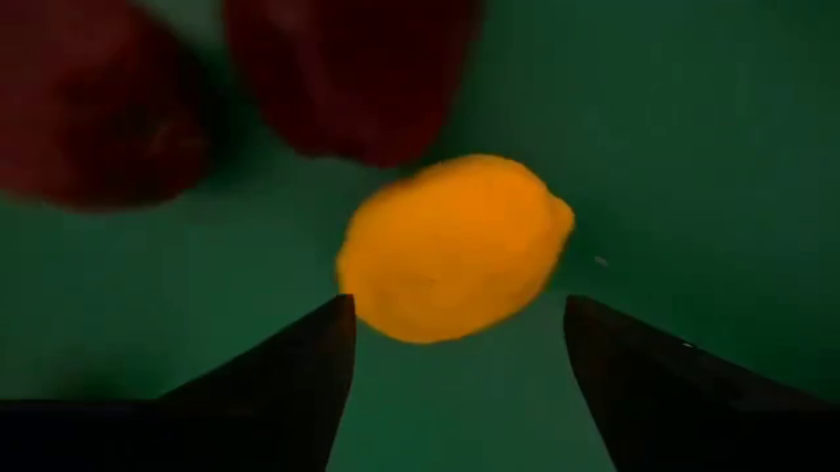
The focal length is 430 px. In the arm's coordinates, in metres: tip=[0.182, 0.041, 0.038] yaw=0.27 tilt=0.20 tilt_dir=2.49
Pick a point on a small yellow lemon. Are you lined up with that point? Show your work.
Small yellow lemon: pixel (453, 249)
Going straight down, the gripper lands at: (465, 298)
Error right in the picture ≈ -0.005 m
Error up in the picture ≈ 0.014 m
Picture right, in the arm's axes = (cos(yaw), sin(yaw)) = (cos(0.27), sin(0.27)) = (0.964, 0.267)
Picture up, in the arm's axes = (-sin(yaw), cos(yaw)) = (-0.267, 0.964)
Move = error right · picture right + error up · picture up = -0.005 · (0.964, 0.267) + 0.014 · (-0.267, 0.964) = (-0.009, 0.012) m
Goal = tip + move = (0.182, 0.041) + (-0.009, 0.012) = (0.173, 0.053) m
Length of the move = √((-0.009)² + 0.012²) = 0.015 m
Lined up (within 0.02 m)? 0.015 < 0.02, so yes
